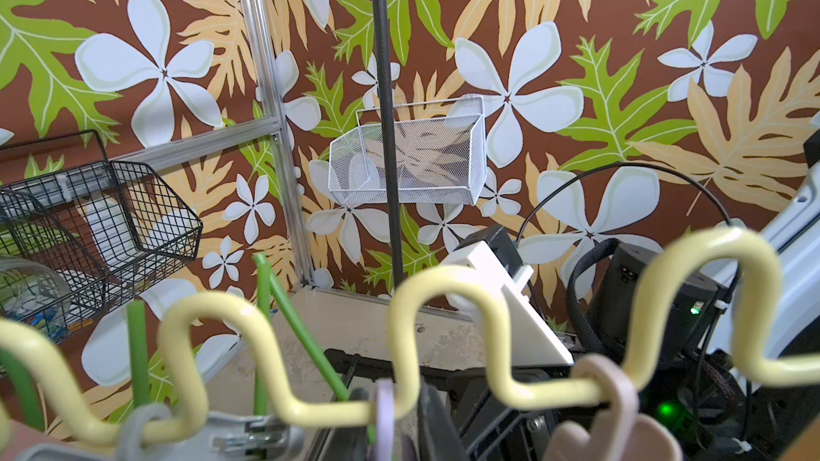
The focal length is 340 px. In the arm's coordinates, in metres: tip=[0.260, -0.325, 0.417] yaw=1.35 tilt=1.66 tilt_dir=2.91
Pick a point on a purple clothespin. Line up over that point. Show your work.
Purple clothespin: at (384, 446)
Where the gripper would land: (397, 407)
Error right in the picture ≈ -0.002 m
Error up in the picture ≈ -0.020 m
Picture right, in the arm's axes = (cos(yaw), sin(yaw)) = (cos(1.35), sin(1.35)) = (0.219, 0.976)
Picture up, in the arm's axes = (-sin(yaw), cos(yaw)) = (-0.976, 0.219)
Move = error right × picture right + error up × picture up = -0.002 × (0.219, 0.976) + (-0.020) × (-0.976, 0.219) = (0.019, -0.006) m
New position = tip + move = (0.260, -0.325) + (0.019, -0.006) = (0.279, -0.331) m
Length of the move = √(0.019² + (-0.006)²) = 0.01992 m
Lined up before moving (within 0.02 m)? 0.01992 < 0.02, so yes
